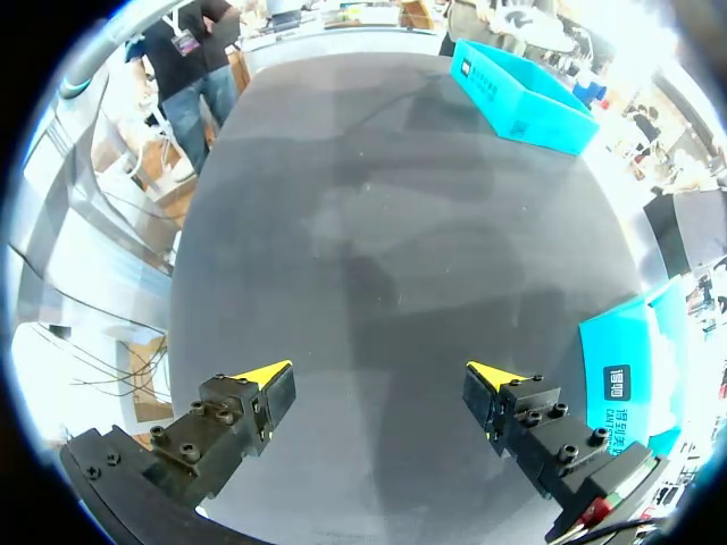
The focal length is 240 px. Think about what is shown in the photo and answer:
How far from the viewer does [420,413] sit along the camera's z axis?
0.806 feet

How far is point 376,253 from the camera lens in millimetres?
309

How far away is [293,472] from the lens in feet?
0.693

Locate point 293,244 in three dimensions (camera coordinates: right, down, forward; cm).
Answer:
(-11.7, -4.7, 30.9)

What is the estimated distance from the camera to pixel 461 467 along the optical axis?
220mm

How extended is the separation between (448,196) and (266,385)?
13.73 inches

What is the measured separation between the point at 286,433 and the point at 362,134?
49.0cm

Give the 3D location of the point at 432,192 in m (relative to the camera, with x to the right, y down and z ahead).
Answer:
(0.081, -0.134, 0.345)

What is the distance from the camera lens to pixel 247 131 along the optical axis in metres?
0.398

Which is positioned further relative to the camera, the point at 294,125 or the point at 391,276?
the point at 294,125

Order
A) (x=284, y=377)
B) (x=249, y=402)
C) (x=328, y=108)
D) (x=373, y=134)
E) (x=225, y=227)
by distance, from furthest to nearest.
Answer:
(x=328, y=108) > (x=373, y=134) > (x=225, y=227) > (x=284, y=377) > (x=249, y=402)

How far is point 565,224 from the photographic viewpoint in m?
0.345

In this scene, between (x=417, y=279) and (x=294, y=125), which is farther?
(x=294, y=125)

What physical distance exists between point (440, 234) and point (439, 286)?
0.076m

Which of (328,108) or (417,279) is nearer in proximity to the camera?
(417,279)

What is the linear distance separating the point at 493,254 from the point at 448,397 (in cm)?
20.5

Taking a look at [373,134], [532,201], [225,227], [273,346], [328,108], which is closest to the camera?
[273,346]

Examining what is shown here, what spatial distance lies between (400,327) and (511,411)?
0.717 ft

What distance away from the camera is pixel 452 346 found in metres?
0.273

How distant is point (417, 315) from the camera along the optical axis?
28.4 cm

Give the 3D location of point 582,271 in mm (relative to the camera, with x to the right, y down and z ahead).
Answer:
(361, -13, 314)

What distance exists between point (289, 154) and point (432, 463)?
1.720ft

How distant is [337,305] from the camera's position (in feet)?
0.934
